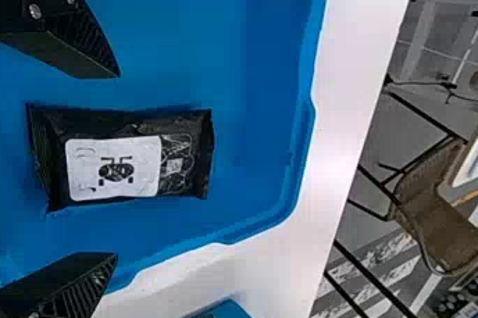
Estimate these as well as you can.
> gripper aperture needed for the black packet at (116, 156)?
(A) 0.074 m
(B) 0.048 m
A
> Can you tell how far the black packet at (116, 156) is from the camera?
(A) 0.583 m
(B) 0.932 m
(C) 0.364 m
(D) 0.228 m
D
